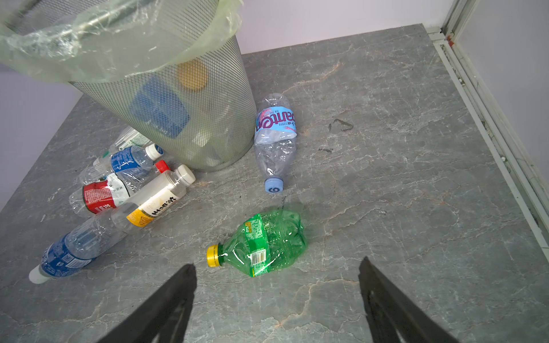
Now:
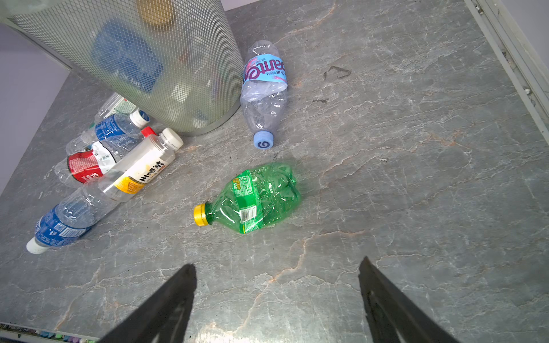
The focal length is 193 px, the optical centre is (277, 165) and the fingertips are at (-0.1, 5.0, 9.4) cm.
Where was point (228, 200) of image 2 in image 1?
[240, 244]
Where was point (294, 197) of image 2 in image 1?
[302, 245]
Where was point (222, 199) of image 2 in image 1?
[234, 242]
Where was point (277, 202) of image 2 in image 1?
[287, 248]
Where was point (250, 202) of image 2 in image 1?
[260, 245]
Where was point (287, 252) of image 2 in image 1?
[293, 297]
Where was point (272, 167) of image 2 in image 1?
[283, 214]
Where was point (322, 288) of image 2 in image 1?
[326, 336]
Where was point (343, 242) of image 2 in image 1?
[346, 291]
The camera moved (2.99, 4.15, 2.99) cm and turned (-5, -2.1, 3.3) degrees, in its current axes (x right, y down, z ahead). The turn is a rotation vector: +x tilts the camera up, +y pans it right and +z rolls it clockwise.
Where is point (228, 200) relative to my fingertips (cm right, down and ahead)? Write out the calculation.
In image 1: (240, 244)
Lens distortion: small, but non-square pixels can throw off triangulation
Depth ~ 27.2 cm
Right of the camera ~ -6.9 cm
Down from the camera ~ 4.7 cm
Offset = (right, down, depth) - fingertips = (-6.9, 4.7, 27.2) - (-0.1, 5.0, 9.4) = (-6.8, -0.3, 17.8) cm
Between the fingers? no
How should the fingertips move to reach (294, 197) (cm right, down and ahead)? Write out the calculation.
In image 1: (302, 245)
Lens distortion: small, but non-square pixels can throw off triangulation
Depth ~ 25.8 cm
Right of the camera ~ 2.3 cm
Down from the camera ~ 4.0 cm
Offset = (right, down, depth) - fingertips = (2.3, 4.0, 25.8) - (-0.1, 5.0, 9.4) = (2.4, -1.0, 16.4) cm
Between the fingers? no
